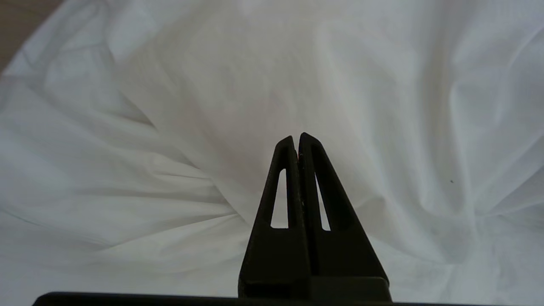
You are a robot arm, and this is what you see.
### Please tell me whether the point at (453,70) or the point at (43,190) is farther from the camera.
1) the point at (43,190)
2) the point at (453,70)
2) the point at (453,70)

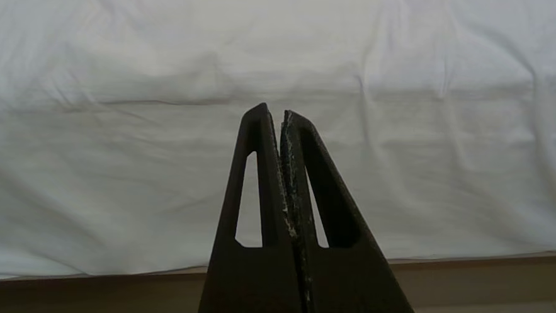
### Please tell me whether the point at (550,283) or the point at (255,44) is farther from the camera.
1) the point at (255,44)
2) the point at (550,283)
2) the point at (550,283)

